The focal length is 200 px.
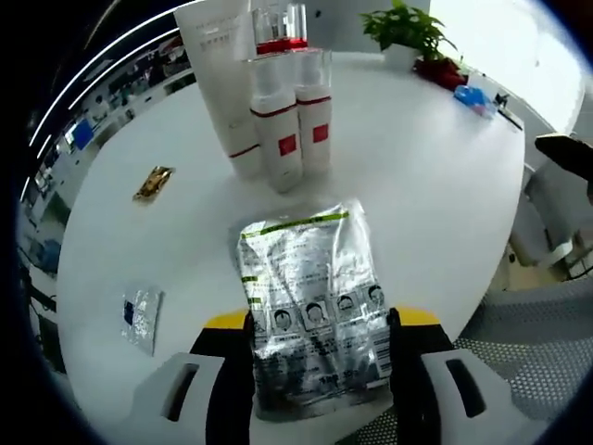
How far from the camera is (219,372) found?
5.1cm

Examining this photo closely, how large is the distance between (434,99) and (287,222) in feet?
1.73

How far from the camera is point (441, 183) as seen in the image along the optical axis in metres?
0.19

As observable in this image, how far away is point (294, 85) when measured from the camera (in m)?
0.10

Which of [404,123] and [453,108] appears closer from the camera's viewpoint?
[404,123]

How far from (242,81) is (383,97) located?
1.093 ft

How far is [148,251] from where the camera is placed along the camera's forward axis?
14.6 centimetres

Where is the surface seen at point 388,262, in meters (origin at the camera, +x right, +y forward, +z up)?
(0.055, 0.140, -0.026)

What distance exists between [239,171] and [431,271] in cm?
19.9

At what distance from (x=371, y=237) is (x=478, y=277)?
0.11 m

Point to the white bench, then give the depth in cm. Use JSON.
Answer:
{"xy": [426, 195], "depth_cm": 17.7}

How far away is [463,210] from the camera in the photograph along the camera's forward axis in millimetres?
166

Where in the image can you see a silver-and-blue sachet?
(140, 315)

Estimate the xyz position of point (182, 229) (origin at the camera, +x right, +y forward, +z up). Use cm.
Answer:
(-12.8, 15.9, -0.1)

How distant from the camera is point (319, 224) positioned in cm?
15.0

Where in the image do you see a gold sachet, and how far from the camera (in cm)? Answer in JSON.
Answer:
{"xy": [154, 182], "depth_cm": 20.2}

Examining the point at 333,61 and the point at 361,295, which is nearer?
the point at 361,295

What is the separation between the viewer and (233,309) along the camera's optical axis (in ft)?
0.40

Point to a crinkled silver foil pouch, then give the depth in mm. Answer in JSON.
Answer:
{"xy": [310, 297], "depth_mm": 127}

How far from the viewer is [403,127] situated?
254 mm
